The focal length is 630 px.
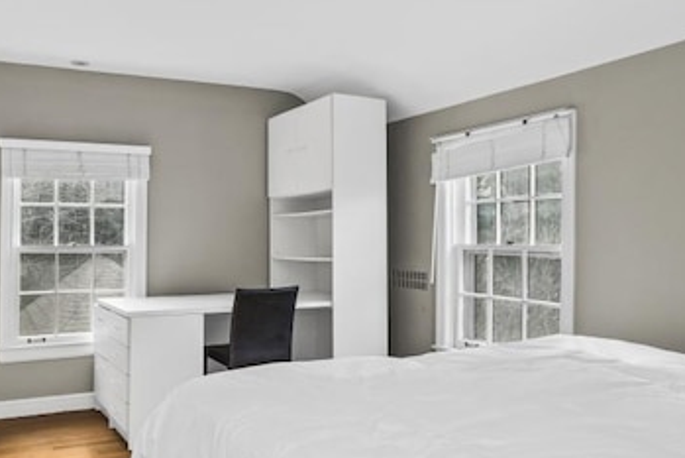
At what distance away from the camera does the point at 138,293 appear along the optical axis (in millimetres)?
4390

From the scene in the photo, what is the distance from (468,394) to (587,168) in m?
1.97

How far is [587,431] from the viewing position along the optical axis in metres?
1.52

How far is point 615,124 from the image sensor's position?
331 cm

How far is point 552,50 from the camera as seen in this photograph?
343 cm

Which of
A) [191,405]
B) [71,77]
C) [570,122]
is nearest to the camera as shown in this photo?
[191,405]

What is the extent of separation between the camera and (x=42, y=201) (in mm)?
4138

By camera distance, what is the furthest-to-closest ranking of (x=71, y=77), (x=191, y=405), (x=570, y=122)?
(x=71, y=77) > (x=570, y=122) > (x=191, y=405)

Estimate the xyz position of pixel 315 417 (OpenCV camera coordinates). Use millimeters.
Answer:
(-74, 470, 1556)

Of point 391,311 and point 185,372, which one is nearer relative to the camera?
point 185,372

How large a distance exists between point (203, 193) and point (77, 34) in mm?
1545

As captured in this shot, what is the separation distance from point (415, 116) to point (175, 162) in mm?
1787

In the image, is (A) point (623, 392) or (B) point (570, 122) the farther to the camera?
(B) point (570, 122)

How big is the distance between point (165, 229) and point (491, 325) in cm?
236

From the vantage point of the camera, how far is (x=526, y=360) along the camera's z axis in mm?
2381

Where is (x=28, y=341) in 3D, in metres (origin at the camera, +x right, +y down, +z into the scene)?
(-2.16, 0.77, 4.03)

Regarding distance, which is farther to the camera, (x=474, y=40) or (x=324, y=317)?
(x=324, y=317)

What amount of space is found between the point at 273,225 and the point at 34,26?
229 centimetres

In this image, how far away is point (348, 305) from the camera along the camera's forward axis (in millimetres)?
4338

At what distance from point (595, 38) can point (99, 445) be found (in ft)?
11.4

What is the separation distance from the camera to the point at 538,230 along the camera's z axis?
12.5ft

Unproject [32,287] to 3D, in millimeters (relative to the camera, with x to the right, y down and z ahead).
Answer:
(-2159, 410, 4093)

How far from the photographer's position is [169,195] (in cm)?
456
